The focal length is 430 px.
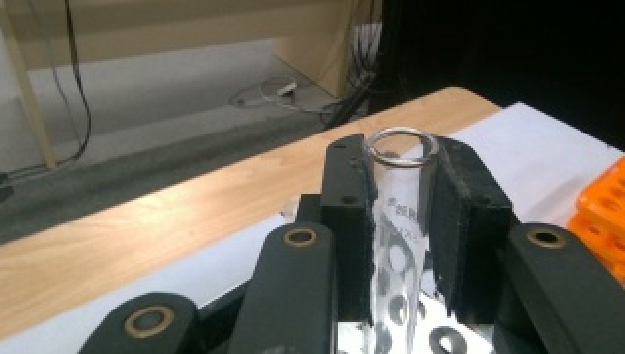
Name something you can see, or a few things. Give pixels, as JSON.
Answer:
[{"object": "clear glass test tube", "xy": [398, 226]}]

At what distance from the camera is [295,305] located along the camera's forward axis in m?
0.059

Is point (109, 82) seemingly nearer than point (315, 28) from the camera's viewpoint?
No

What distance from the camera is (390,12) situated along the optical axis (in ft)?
4.539

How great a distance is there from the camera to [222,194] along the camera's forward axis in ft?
1.325

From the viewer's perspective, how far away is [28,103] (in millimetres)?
1334

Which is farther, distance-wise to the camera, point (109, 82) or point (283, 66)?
point (283, 66)

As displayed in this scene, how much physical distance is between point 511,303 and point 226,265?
26.0cm

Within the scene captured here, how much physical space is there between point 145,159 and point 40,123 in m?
0.316

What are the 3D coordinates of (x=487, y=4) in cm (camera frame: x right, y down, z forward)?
(52.3, -51.6, 122.8)

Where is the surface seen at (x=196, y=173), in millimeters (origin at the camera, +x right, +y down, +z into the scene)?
(-389, -14, 1496)

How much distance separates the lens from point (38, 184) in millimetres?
1404

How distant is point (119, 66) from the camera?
2105mm

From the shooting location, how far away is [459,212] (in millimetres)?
78

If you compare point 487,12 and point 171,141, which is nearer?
point 487,12

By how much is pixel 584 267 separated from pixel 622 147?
1210 mm

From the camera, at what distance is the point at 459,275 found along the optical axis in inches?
3.17
